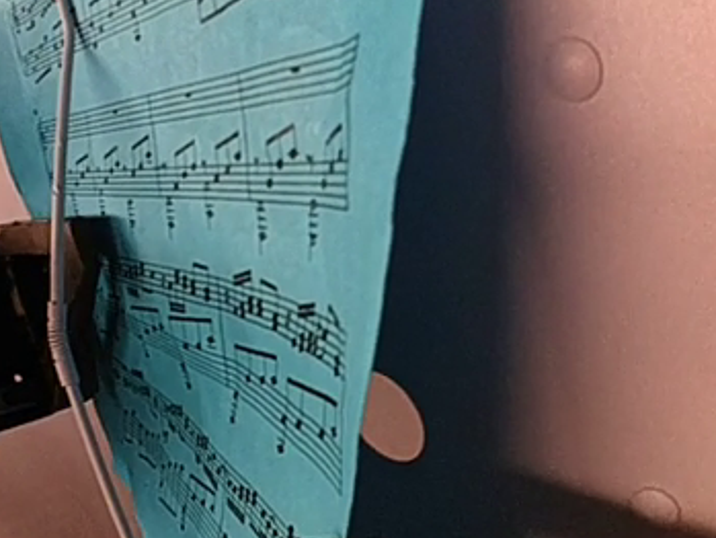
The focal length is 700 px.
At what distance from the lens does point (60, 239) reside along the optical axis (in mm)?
164

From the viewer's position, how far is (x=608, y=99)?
78mm

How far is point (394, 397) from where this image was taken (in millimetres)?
134

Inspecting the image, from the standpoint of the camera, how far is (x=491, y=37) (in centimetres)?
8.9

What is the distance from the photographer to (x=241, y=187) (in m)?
0.111

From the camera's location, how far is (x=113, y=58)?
5.40 inches

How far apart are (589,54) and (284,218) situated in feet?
0.162

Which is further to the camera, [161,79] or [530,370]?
[161,79]

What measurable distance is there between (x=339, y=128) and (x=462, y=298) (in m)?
0.036

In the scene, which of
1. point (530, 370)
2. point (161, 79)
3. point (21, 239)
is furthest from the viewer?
point (21, 239)

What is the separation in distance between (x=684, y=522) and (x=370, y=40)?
7.7cm

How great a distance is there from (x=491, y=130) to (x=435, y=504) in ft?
0.250

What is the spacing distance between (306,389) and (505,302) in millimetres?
32

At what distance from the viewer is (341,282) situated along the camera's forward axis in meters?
0.093

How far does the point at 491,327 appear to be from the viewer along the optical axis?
0.107m

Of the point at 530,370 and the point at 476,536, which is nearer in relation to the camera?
the point at 530,370

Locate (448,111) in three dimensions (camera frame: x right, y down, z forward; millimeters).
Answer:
(13, -23, 100)

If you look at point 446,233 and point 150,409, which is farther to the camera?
point 150,409

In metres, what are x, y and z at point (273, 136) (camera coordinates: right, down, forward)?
(-0.012, -0.019, 0.101)

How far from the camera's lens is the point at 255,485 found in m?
0.123

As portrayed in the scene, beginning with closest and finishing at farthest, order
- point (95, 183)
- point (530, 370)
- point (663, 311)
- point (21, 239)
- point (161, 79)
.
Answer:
1. point (663, 311)
2. point (530, 370)
3. point (161, 79)
4. point (95, 183)
5. point (21, 239)

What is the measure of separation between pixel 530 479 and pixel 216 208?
2.75 inches

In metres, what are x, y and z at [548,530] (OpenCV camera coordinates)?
(0.032, 0.044, 0.109)
